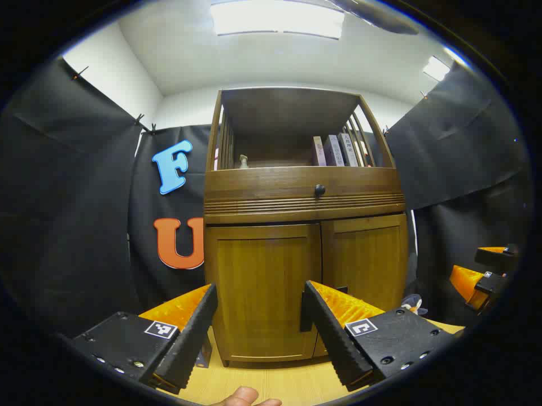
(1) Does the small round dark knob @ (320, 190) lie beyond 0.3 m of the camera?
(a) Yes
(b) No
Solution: (a) Yes
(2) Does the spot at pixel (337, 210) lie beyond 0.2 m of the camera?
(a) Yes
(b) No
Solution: (a) Yes
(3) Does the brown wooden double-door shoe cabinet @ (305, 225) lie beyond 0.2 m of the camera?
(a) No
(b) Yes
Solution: (b) Yes
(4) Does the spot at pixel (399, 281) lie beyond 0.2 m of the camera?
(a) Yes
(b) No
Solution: (a) Yes
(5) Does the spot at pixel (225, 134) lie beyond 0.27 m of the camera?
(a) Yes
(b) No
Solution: (a) Yes
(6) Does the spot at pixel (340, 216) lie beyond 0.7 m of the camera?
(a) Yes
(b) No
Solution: (b) No
